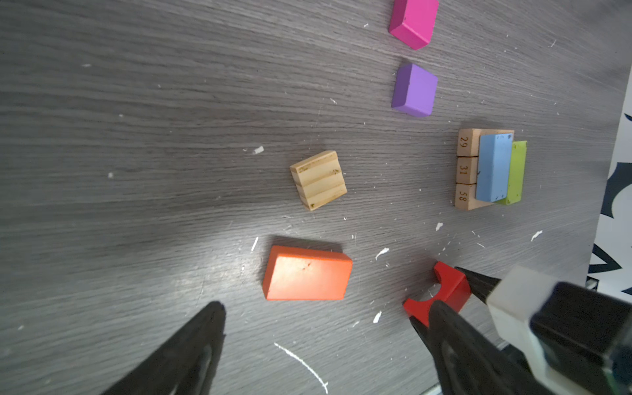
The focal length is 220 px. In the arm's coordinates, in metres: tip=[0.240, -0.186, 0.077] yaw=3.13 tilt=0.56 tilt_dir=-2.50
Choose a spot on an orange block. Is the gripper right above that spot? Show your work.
Orange block: pixel (307, 274)
Spot straight below the gripper: (283, 262)
Gap right in the image: about 0.017 m
Gap up in the image: about -0.012 m
Image right, in the arm's axes = (cos(yaw), sin(yaw)) = (cos(3.13), sin(3.13)) = (-1.000, 0.012)
Image up, in the arm's axes = (-sin(yaw), cos(yaw)) = (-0.012, -1.000)
Move = gap right * image right + gap up * image up = 0.017 * (-1.000, 0.012) + (-0.012) * (-0.012, -1.000) = (-0.017, 0.012) m
New position = tip + move = (0.240, -0.186) + (-0.017, 0.012) = (0.223, -0.174) m
Distance to move = sqrt((-0.017)^2 + 0.012^2) = 0.021 m
Lined up (within 0.02 m)? 0.021 >= 0.02, so no
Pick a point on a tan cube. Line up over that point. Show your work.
Tan cube: pixel (317, 180)
Spot straight below the gripper: (283, 262)
Gap right in the image: about 0.024 m
Gap up in the image: about 0.049 m
Image right, in the arm's axes = (cos(yaw), sin(yaw)) = (cos(3.13), sin(3.13)) = (-1.000, 0.012)
Image up, in the arm's axes = (-sin(yaw), cos(yaw)) = (-0.012, -1.000)
Move = gap right * image right + gap up * image up = 0.024 * (-1.000, 0.012) + 0.049 * (-0.012, -1.000) = (-0.025, -0.049) m
New position = tip + move = (0.240, -0.186) + (-0.025, -0.049) = (0.215, -0.235) m
Distance to move = sqrt((-0.025)^2 + (-0.049)^2) = 0.055 m
Lined up to begin with (within 0.02 m)? 0.055 >= 0.02, so no
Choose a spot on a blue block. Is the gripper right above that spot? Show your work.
Blue block: pixel (494, 167)
Spot straight below the gripper: (283, 262)
Gap right in the image: about 0.199 m
Gap up in the image: about 0.052 m
Image right, in the arm's axes = (cos(yaw), sin(yaw)) = (cos(3.13), sin(3.13)) = (-1.000, 0.012)
Image up, in the arm's axes = (-sin(yaw), cos(yaw)) = (-0.012, -1.000)
Move = gap right * image right + gap up * image up = 0.199 * (-1.000, 0.012) + 0.052 * (-0.012, -1.000) = (-0.200, -0.050) m
New position = tip + move = (0.240, -0.186) + (-0.200, -0.050) = (0.040, -0.236) m
Distance to move = sqrt((-0.200)^2 + (-0.050)^2) = 0.206 m
Lined up (within 0.02 m)? 0.206 >= 0.02, so no
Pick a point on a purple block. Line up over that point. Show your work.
Purple block: pixel (414, 90)
Spot straight below the gripper: (283, 262)
Gap right in the image: about 0.104 m
Gap up in the image: about 0.109 m
Image right, in the arm's axes = (cos(yaw), sin(yaw)) = (cos(3.13), sin(3.13)) = (-1.000, 0.012)
Image up, in the arm's axes = (-sin(yaw), cos(yaw)) = (-0.012, -1.000)
Move = gap right * image right + gap up * image up = 0.104 * (-1.000, 0.012) + 0.109 * (-0.012, -1.000) = (-0.105, -0.108) m
New position = tip + move = (0.240, -0.186) + (-0.105, -0.108) = (0.135, -0.294) m
Distance to move = sqrt((-0.105)^2 + (-0.108)^2) = 0.151 m
Lined up to begin with (within 0.02 m)? 0.151 >= 0.02, so no
